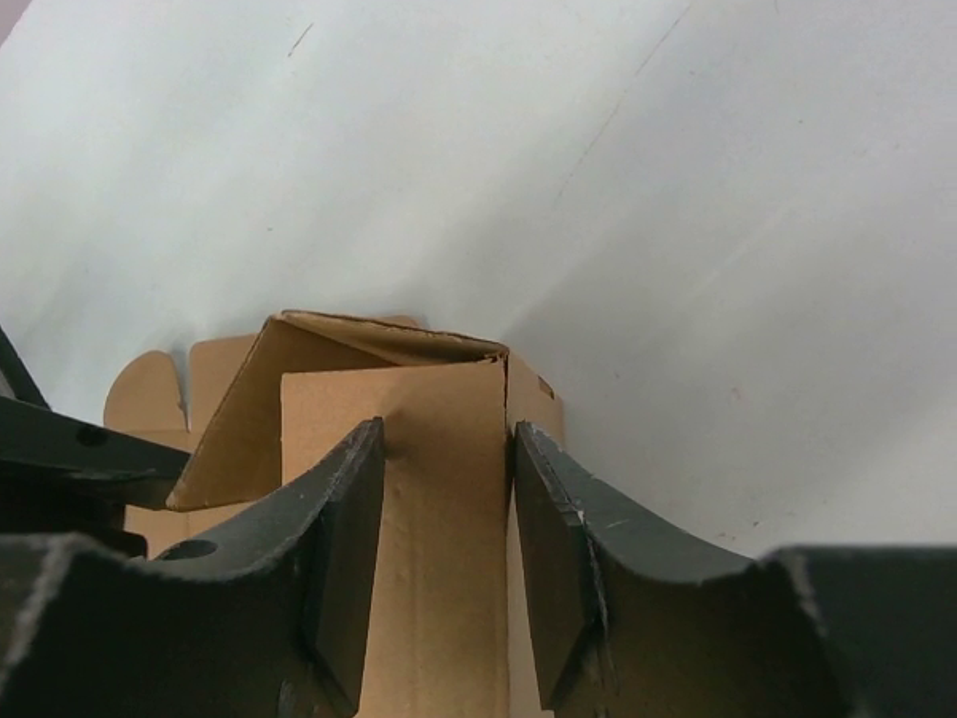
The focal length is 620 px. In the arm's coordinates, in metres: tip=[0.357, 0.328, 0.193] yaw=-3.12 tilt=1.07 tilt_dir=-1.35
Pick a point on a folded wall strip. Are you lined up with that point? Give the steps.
Folded wall strip: at (432, 518)
Where the gripper would land if it went straight down: (450, 428)
Offset right in the picture ≈ -0.005 m
Offset up in the picture ≈ -0.022 m
Picture right, in the arm's axes = (cos(yaw), sin(yaw)) = (cos(-3.12), sin(-3.12)) = (-1.000, -0.022)
Picture up, in the arm's axes = (-sin(yaw), cos(yaw)) = (0.022, -1.000)
Move = offset right × picture right + offset up × picture up = -0.005 × (-1.000, -0.022) + (-0.022) × (0.022, -1.000) = (0.005, 0.022) m
Target = tip + move = (0.357, 0.328) + (0.005, 0.022) = (0.362, 0.350) m
Length of the move = √(0.005² + 0.022²) = 0.023 m
Lined up (within 0.02 m)? 0.023 ≥ 0.02, so no
